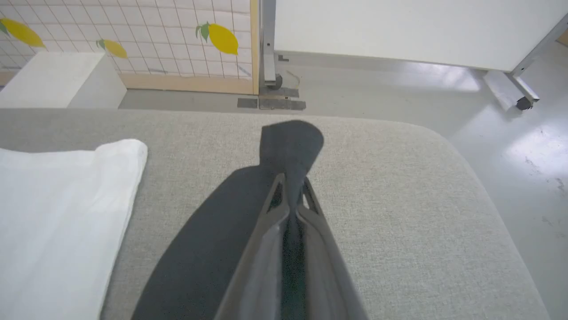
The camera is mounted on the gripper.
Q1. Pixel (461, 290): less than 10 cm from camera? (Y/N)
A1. N

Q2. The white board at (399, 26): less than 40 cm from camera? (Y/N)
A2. N

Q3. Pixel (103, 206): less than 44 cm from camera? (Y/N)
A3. Y

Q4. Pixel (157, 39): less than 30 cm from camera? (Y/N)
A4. N

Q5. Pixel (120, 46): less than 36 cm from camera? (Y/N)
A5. N

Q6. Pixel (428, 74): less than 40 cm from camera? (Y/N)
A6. N

